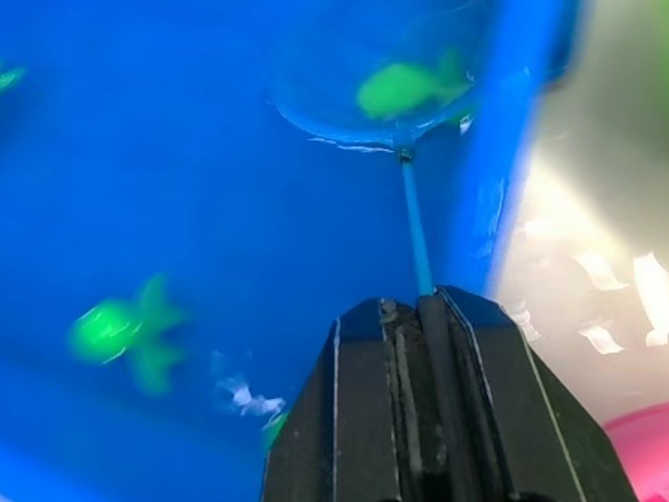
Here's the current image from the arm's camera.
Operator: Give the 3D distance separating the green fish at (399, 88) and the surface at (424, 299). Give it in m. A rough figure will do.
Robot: Close to 0.10 m.
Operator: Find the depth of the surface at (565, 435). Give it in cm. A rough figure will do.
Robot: 6 cm or so.
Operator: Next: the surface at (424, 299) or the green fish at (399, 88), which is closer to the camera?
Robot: It's the surface at (424, 299).
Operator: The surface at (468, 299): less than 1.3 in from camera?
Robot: No
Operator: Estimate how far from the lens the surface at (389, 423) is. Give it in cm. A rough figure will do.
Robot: 6 cm.
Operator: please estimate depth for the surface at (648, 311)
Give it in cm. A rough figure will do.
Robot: About 17 cm.
